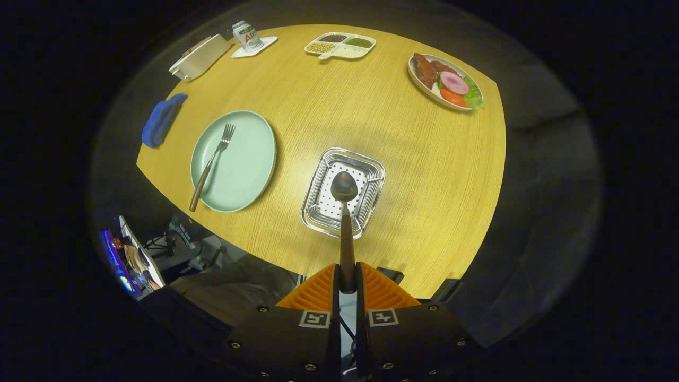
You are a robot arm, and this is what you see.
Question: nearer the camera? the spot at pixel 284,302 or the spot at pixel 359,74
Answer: spot at pixel 284,302

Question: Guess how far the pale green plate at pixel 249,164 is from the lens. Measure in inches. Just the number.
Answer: 10.9

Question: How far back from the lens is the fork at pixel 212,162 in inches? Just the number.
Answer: 10.5

